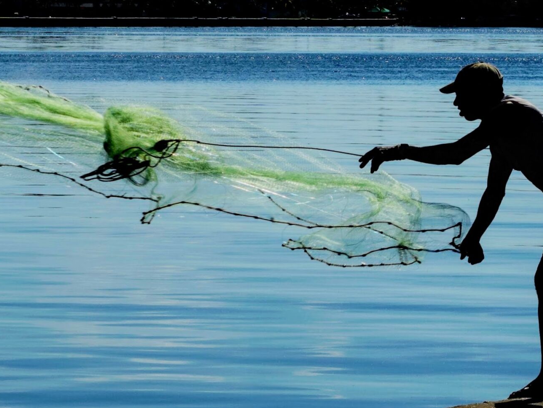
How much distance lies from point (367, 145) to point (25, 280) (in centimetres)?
3328

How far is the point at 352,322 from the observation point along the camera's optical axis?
2618 centimetres

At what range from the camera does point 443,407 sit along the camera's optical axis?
19724 millimetres

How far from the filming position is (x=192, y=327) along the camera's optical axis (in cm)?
2526

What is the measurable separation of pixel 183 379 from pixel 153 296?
6873 mm

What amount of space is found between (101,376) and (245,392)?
1.24m

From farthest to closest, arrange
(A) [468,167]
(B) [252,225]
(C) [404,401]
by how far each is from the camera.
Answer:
(A) [468,167] > (B) [252,225] > (C) [404,401]

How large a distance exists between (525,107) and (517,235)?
21.0 metres

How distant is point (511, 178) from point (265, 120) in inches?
1125

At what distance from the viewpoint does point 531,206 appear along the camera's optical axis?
42.8 m

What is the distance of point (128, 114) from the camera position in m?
18.1

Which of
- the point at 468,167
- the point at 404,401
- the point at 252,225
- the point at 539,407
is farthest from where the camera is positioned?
the point at 468,167

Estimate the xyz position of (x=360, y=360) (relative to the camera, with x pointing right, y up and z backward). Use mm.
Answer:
(640, -1126, -22982)

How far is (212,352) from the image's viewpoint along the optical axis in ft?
76.2

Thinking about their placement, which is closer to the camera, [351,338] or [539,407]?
[539,407]

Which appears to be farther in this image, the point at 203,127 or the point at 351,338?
the point at 351,338

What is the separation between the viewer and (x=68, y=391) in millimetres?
20748

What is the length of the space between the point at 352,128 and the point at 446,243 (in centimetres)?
5528

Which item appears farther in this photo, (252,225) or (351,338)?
(252,225)

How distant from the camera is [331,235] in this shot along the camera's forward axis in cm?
1836

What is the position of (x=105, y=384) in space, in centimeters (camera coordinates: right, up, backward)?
(-110, -119, -2106)

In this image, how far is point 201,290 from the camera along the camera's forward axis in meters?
29.0

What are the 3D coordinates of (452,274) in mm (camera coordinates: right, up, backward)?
(1820, -703, -32076)
